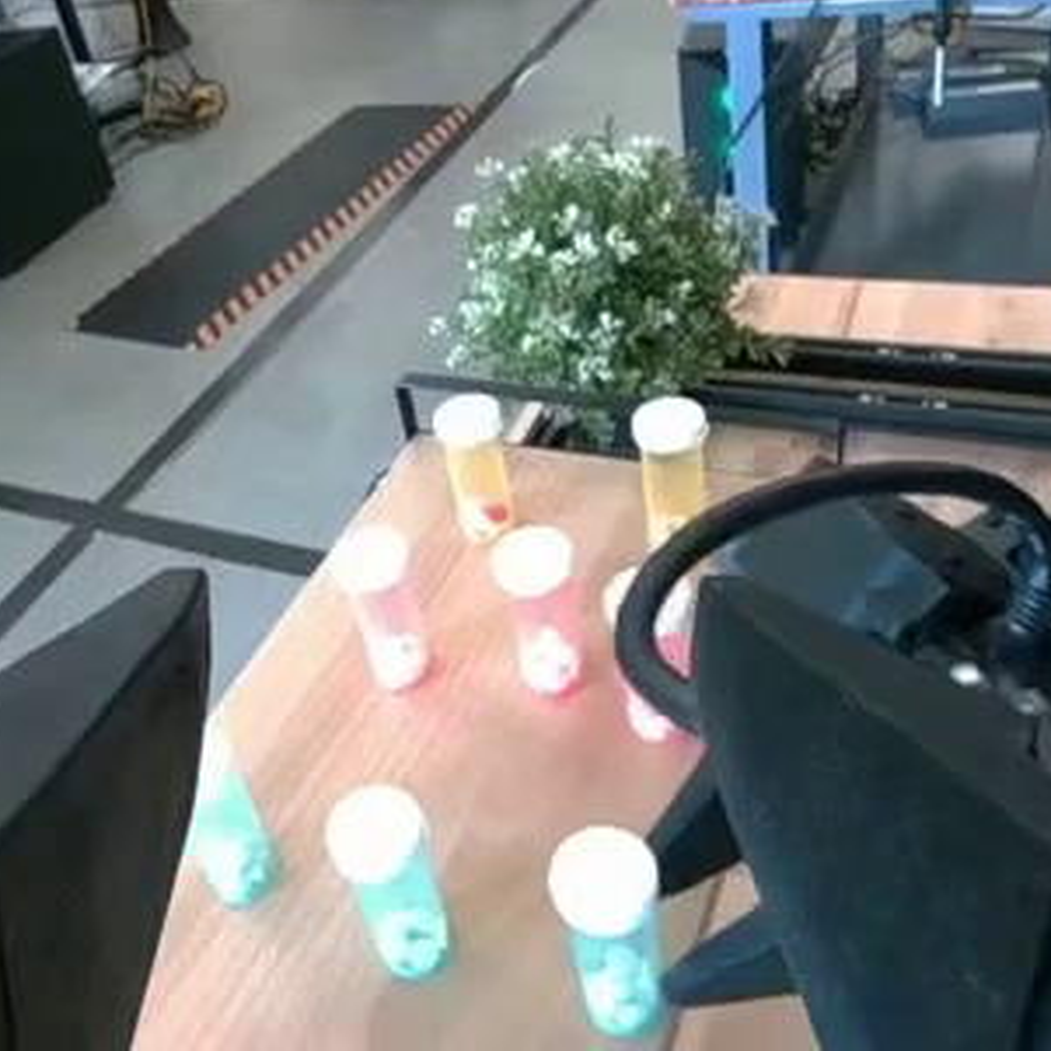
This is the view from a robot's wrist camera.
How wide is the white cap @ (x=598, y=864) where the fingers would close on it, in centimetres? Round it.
~3 centimetres.
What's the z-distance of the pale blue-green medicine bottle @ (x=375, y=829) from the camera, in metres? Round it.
~0.31 metres.
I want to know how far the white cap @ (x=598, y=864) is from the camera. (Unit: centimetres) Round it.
~28 centimetres.
